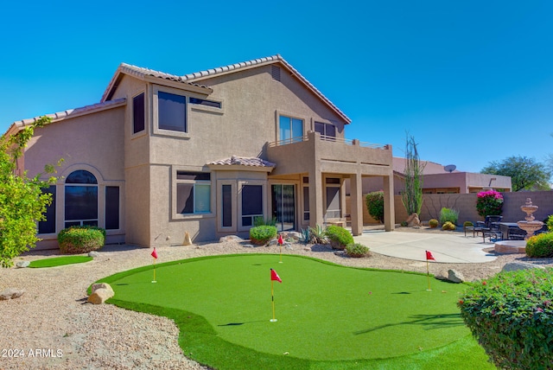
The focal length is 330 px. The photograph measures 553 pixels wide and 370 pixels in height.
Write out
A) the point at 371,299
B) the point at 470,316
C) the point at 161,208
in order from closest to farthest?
the point at 470,316 → the point at 371,299 → the point at 161,208

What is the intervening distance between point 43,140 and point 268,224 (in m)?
11.3

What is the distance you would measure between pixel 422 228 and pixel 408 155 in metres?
6.11

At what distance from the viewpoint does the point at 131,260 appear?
1267 centimetres

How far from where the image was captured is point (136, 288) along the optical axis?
8.65 metres

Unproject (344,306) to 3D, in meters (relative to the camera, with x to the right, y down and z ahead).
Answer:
(1.37, 2.45, 6.71)

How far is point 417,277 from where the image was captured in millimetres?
9195

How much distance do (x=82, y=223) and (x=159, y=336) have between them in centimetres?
1253

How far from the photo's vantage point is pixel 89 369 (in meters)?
4.61

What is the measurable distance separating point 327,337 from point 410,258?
8.64m

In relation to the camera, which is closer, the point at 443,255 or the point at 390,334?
the point at 390,334

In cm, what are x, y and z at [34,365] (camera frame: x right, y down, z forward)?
(-347, 258, 475)

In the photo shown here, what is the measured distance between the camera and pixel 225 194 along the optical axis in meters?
17.6

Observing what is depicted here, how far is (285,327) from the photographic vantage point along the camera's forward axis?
567cm

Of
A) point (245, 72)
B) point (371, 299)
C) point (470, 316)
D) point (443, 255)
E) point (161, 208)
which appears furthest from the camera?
point (245, 72)

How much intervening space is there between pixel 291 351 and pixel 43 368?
3.48 m

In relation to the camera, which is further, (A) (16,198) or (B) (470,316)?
(A) (16,198)

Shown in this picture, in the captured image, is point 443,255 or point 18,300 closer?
point 18,300

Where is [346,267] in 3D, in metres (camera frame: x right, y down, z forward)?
(2.23, 2.65, 10.65)

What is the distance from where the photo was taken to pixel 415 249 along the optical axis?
47.6 ft

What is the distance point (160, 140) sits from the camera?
15.8 m

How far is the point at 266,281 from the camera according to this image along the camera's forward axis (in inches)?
354

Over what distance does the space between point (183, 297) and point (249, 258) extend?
16.2 ft
